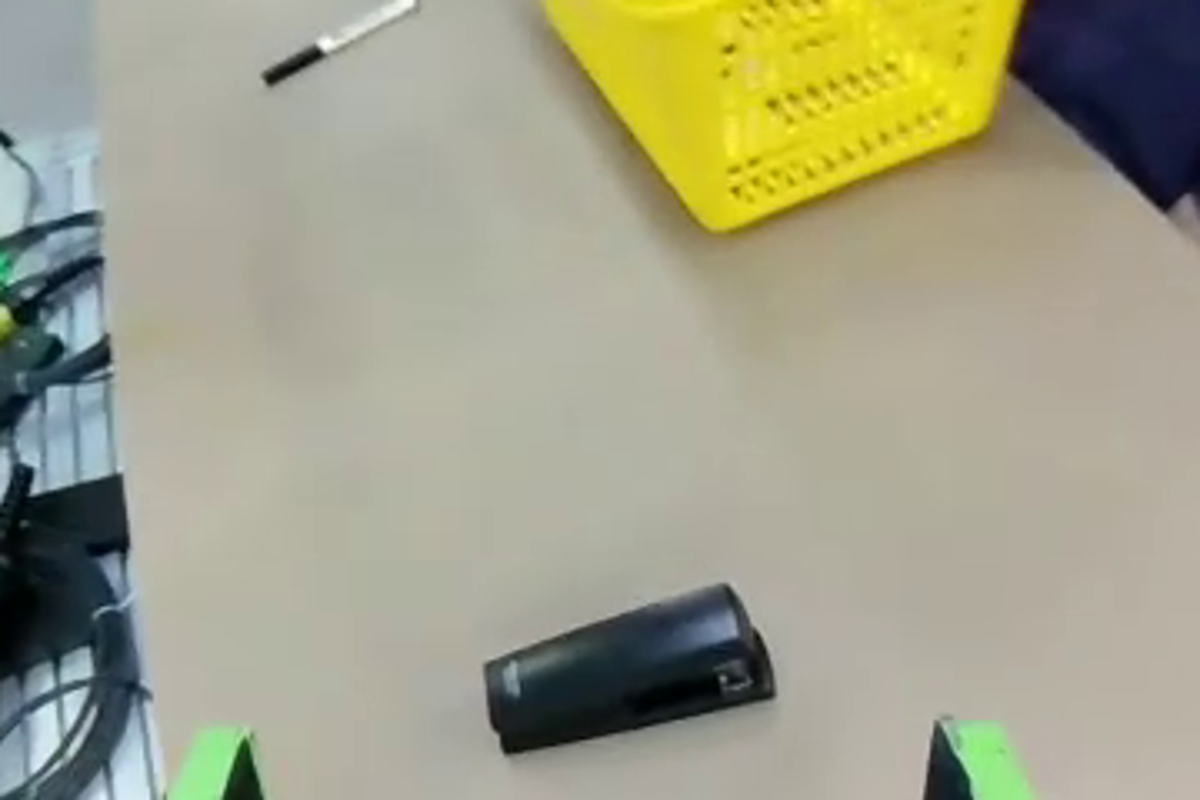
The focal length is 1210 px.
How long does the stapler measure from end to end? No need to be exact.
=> approximately 11 cm
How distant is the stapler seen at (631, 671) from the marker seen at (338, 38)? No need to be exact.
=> approximately 62 cm
